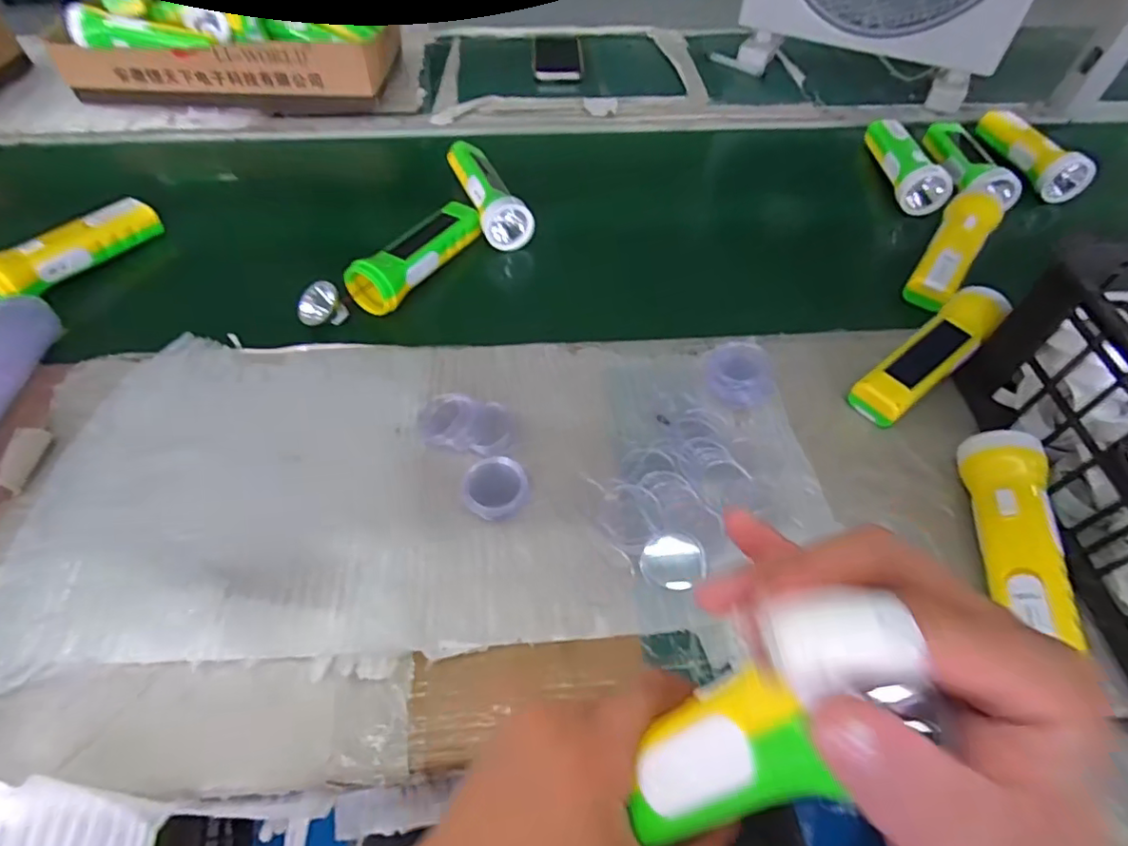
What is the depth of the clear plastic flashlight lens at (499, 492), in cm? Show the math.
Endpoints: (462, 488), (529, 488)
Physical size ~ 5.0 cm
Size in the image = 529 - 462 = 67 px
Focal length ~ 570 px
Depth = focal length * physical size / size in the image = 570 * 5.0 / 67 = 42.5 cm
